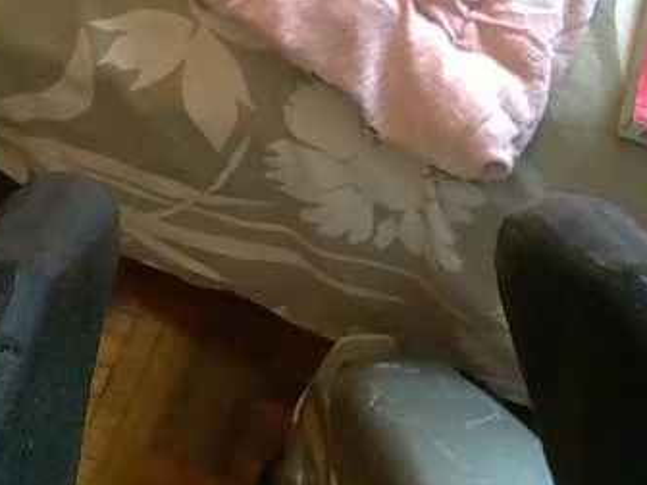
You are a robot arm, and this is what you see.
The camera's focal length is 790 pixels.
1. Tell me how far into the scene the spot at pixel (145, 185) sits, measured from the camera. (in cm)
37.5 cm, roughly.
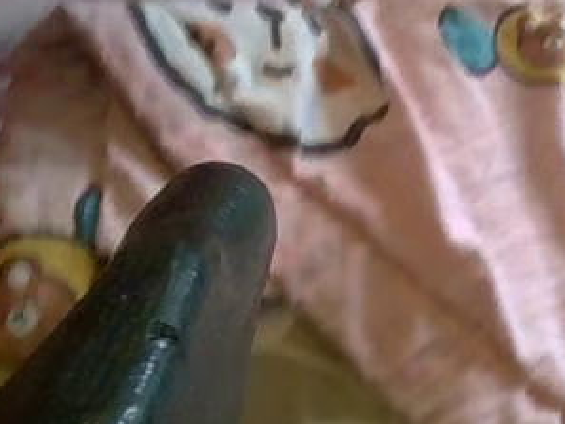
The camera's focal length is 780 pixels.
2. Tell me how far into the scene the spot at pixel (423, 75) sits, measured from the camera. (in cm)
45.9 cm, roughly.
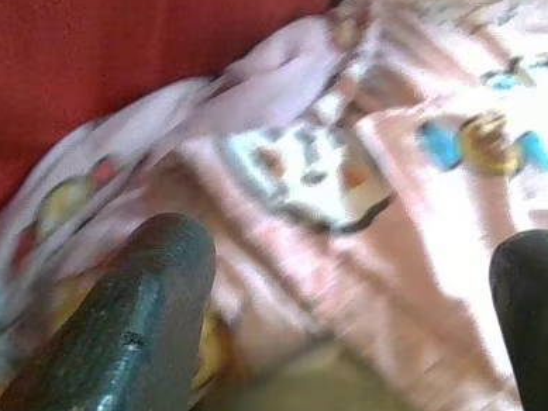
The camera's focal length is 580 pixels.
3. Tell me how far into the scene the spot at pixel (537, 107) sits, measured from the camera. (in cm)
57.4 cm, roughly.
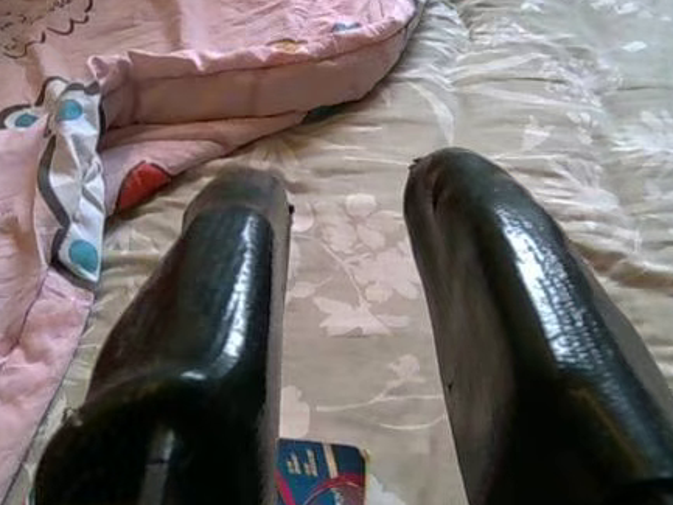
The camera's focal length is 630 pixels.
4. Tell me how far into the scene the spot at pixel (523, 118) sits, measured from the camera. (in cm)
60.9 cm, roughly.
